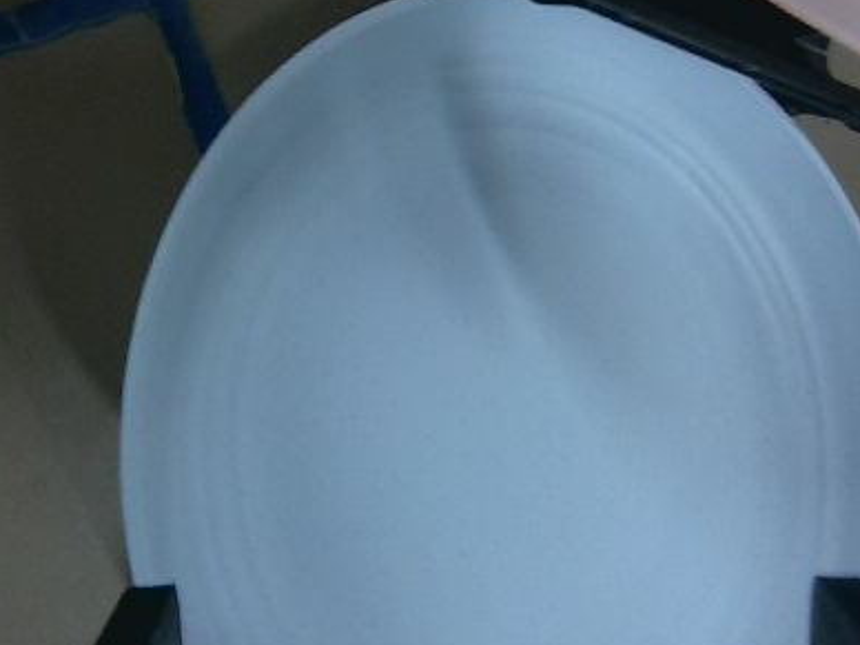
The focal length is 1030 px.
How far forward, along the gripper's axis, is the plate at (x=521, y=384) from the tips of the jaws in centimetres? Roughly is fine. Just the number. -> 9
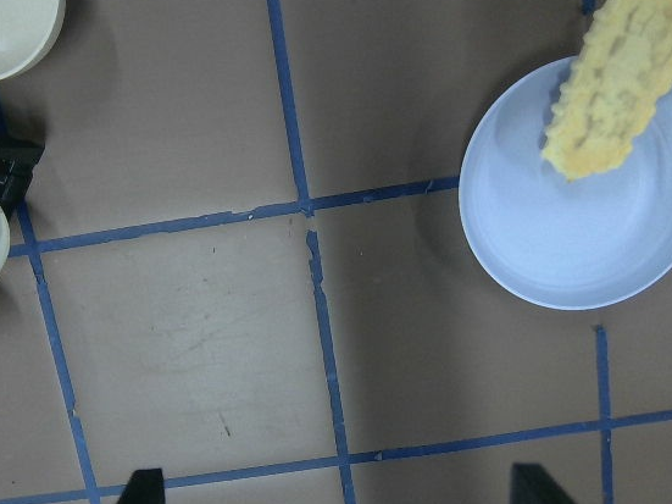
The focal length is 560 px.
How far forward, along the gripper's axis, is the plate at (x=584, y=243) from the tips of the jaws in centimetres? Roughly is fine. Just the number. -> 32
